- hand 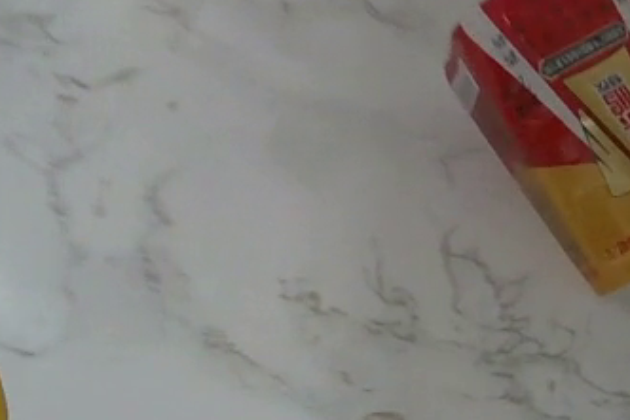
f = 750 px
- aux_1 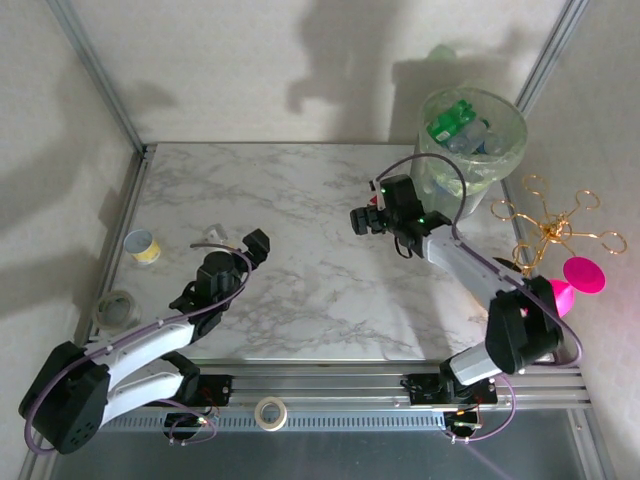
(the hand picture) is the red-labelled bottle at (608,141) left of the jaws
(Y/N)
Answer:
N
